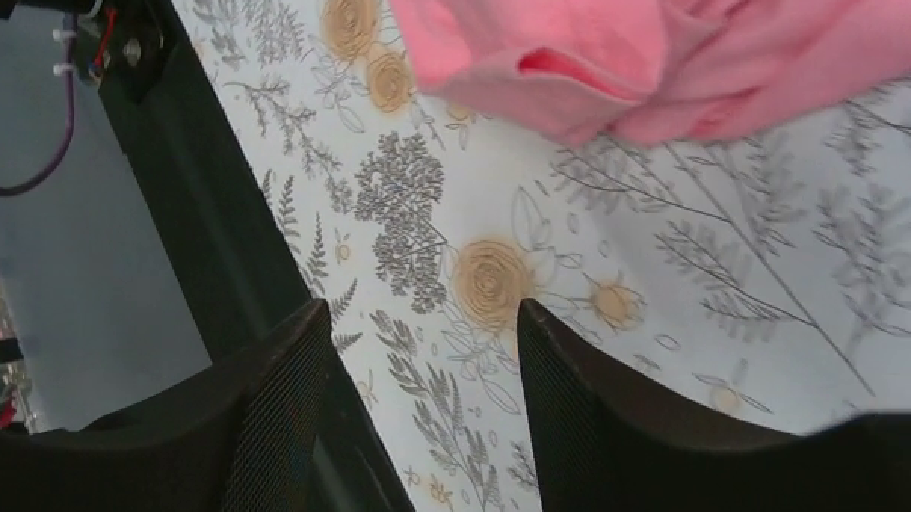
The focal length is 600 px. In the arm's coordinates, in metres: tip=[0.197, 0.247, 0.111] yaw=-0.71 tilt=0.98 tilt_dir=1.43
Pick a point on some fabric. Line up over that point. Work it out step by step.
Fabric: at (654, 5)
Spot straight below the gripper: (588, 265)
Gap right in the image ≈ 0.041 m
Gap up in the image ≈ 0.077 m
Image right, in the arm's axes = (cos(yaw), sin(yaw)) = (cos(-0.71), sin(-0.71)) = (0.758, -0.652)
Image up, in the arm's axes = (-sin(yaw), cos(yaw)) = (0.652, 0.758)
Move = gap right · image right + gap up · image up = 0.041 · (0.758, -0.652) + 0.077 · (0.652, 0.758) = (0.081, 0.032) m
New position = tip + move = (0.197, 0.247) + (0.081, 0.032) = (0.278, 0.279) m
Length of the move = √(0.081² + 0.032²) = 0.087 m
Lined up to begin with (within 0.02 m)? 0.087 ≥ 0.02, so no
